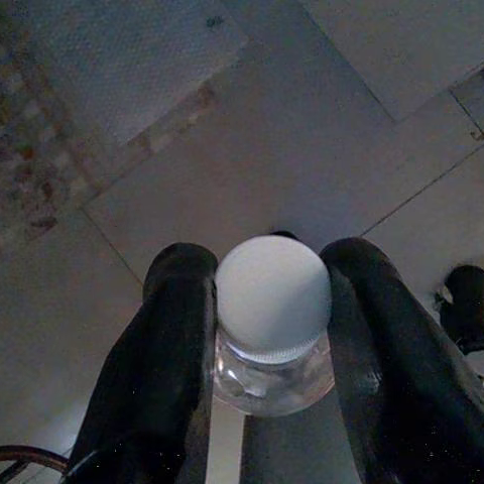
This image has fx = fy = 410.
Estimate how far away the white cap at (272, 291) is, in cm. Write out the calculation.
True size: about 2.7 cm
Endpoints: (268, 236), (279, 363)
Size in pixels = sqrt((279 - 268)^2 + (363 - 236)^2) = 127 px
Depth = focal length * true size / size in pixels = 410 * 2.7 / 127 = 8.7 cm
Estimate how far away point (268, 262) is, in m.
0.089
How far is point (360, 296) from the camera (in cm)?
7.4
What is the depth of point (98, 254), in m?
0.688
